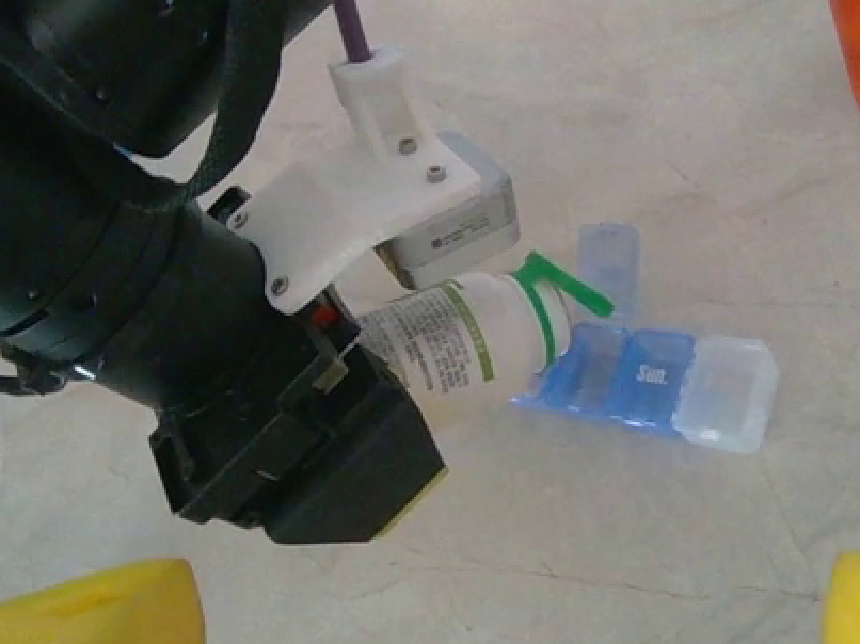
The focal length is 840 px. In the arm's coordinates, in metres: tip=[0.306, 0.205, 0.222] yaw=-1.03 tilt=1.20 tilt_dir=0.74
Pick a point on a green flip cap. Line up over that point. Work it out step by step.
Green flip cap: pixel (572, 291)
Going straight down, the gripper lands: below the image
Error right in the image ≈ -0.047 m
Error up in the image ≈ 0.170 m
Image right, in the arm's axes = (cos(yaw), sin(yaw)) = (cos(-1.03), sin(-1.03)) = (0.515, -0.857)
Image up, in the arm's axes = (-sin(yaw), cos(yaw)) = (0.857, 0.515)
Move = error right × image right + error up × image up = -0.047 × (0.515, -0.857) + 0.170 × (0.857, 0.515) = (0.121, 0.128) m
Target = tip + move = (0.306, 0.205) + (0.121, 0.128) = (0.427, 0.333) m
Length of the move = √(0.121² + 0.128²) = 0.176 m
Lined up before the move (within 0.02 m)? 0.176 ≥ 0.02, so no
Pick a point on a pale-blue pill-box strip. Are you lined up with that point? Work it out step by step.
Pale-blue pill-box strip: pixel (645, 382)
Going straight down, the gripper lands: below the image
Error right in the image ≈ -0.033 m
Error up in the image ≈ 0.142 m
Image right, in the arm's axes = (cos(yaw), sin(yaw)) = (cos(-1.03), sin(-1.03)) = (0.515, -0.857)
Image up, in the arm's axes = (-sin(yaw), cos(yaw)) = (0.857, 0.515)
Move = error right × image right + error up × image up = -0.033 × (0.515, -0.857) + 0.142 × (0.857, 0.515) = (0.105, 0.101) m
Target = tip + move = (0.306, 0.205) + (0.105, 0.101) = (0.411, 0.306) m
Length of the move = √(0.105² + 0.101²) = 0.146 m
Lined up (within 0.02 m)? 0.146 ≥ 0.02, so no
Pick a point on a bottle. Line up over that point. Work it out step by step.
Bottle: pixel (466, 333)
Going straight down, the gripper lands: below the image
Error right in the image ≈ -0.076 m
Error up in the image ≈ 0.140 m
Image right, in the arm's axes = (cos(yaw), sin(yaw)) = (cos(-1.03), sin(-1.03)) = (0.515, -0.857)
Image up, in the arm's axes = (-sin(yaw), cos(yaw)) = (0.857, 0.515)
Move = error right × image right + error up × image up = -0.076 × (0.515, -0.857) + 0.140 × (0.857, 0.515) = (0.081, 0.137) m
Target = tip + move = (0.306, 0.205) + (0.081, 0.137) = (0.387, 0.342) m
Length of the move = √(0.081² + 0.137²) = 0.159 m
Lined up before the move (within 0.02 m)? 0.159 ≥ 0.02, so no
